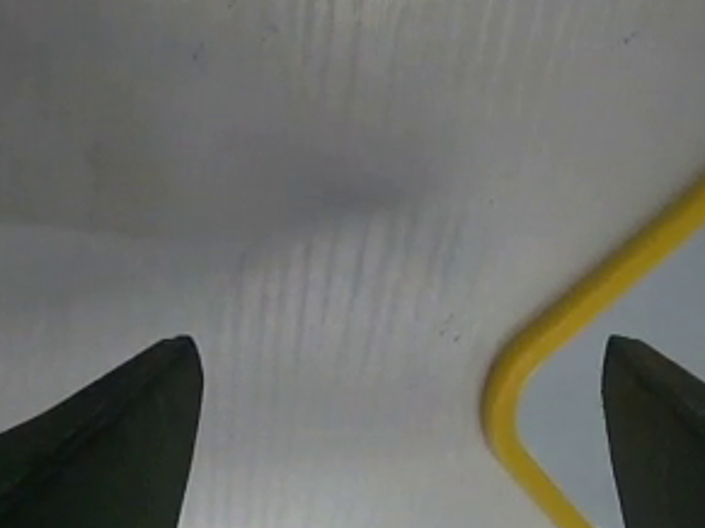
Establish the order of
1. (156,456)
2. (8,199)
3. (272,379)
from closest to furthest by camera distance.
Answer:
(156,456) < (8,199) < (272,379)

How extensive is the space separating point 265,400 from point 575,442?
71 mm

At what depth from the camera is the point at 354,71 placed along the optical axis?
0.540 ft

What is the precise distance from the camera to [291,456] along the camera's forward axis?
0.19 m

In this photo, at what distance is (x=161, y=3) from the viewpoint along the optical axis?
0.15 metres

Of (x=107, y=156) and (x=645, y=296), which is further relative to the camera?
(x=645, y=296)

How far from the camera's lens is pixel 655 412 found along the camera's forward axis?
0.12 m

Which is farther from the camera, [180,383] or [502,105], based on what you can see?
[502,105]

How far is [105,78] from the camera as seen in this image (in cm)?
15.5

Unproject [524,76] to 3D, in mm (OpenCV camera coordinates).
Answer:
(32, -35, 173)

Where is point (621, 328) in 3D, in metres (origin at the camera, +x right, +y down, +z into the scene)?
(0.057, 0.014, 0.200)

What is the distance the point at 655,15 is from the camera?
0.18 meters

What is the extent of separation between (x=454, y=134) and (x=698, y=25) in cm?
5.4

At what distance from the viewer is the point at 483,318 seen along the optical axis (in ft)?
0.62

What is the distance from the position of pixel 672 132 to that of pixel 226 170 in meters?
0.09

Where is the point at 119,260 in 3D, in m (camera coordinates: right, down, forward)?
(-0.040, -0.001, 0.166)

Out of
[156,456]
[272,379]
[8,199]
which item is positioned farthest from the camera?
[272,379]

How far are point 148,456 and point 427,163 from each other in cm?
7.7

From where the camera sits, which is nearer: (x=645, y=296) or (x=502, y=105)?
(x=502, y=105)

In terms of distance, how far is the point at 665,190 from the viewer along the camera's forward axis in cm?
19.1

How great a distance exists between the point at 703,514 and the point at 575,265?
0.10m

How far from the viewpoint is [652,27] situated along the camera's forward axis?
6.97 inches

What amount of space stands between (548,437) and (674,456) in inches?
3.75
